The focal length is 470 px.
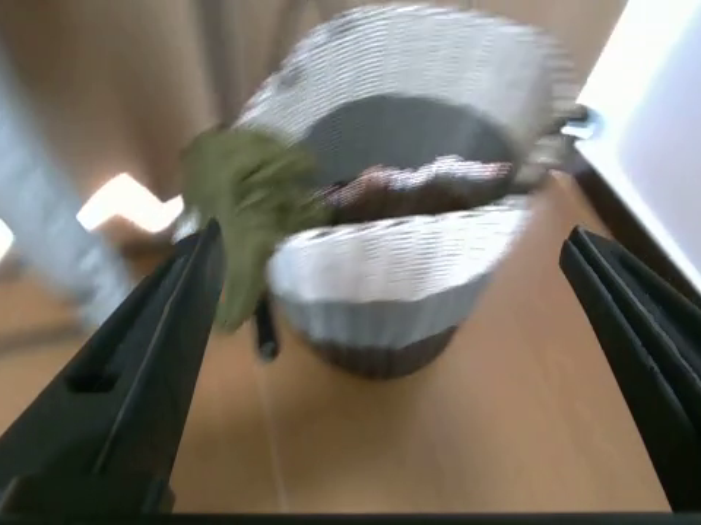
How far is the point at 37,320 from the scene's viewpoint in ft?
2.55

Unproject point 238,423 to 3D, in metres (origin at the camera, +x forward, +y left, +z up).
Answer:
(0.732, 0.173, -0.251)

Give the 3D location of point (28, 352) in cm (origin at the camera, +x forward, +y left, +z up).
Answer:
(74.8, 51.0, -14.3)

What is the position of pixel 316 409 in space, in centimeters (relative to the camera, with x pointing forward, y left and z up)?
(75.9, 5.5, -23.7)

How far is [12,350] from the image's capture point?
747mm

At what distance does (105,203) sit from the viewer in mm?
914

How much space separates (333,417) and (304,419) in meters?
0.05

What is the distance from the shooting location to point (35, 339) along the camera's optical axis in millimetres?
761

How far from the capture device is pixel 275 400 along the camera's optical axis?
0.76 metres

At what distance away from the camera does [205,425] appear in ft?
2.38

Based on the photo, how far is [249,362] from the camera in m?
0.79

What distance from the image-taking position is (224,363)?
780mm

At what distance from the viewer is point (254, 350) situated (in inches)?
31.47
